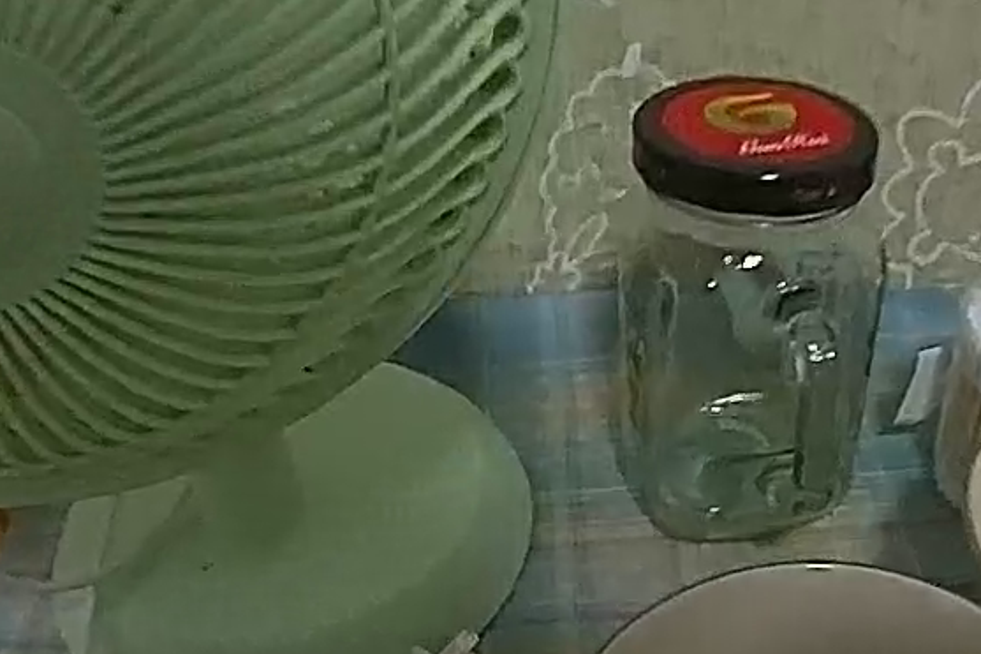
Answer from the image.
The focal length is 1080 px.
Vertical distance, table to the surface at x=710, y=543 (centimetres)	0.0
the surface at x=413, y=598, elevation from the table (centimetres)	1.6
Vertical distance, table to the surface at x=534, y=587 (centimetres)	0.0
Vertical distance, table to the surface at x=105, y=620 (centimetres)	1.5
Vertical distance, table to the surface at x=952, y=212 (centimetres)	4.7
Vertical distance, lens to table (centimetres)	27.0
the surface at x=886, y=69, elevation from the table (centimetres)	11.3
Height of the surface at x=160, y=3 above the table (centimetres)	22.7
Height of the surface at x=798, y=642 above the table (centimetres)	5.8
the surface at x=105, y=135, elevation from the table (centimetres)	20.9
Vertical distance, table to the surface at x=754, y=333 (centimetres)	9.2
